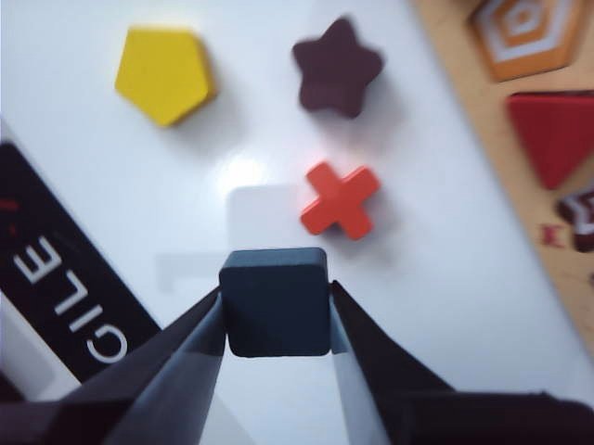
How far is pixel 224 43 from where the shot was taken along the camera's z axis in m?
0.162

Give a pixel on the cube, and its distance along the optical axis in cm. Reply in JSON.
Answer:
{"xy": [277, 306], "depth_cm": 11.2}

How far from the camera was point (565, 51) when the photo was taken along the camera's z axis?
0.467ft

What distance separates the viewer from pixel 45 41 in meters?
0.164

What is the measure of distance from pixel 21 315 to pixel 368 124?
8.45 inches

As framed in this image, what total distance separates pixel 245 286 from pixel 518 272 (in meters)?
0.128

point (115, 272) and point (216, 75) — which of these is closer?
point (216, 75)

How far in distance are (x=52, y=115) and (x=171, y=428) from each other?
0.147m

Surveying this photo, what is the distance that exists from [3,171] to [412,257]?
0.681ft

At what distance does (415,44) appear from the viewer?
15.8 cm

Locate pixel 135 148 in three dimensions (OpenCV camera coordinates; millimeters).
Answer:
(-68, -30, 174)

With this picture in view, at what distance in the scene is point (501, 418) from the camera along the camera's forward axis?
0.140ft

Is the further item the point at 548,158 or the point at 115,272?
the point at 115,272

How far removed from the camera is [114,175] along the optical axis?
17.7cm

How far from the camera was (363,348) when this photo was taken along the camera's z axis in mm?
77

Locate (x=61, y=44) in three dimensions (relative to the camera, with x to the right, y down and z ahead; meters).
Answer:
(-0.093, -0.069, 0.164)

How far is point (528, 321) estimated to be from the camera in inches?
7.36
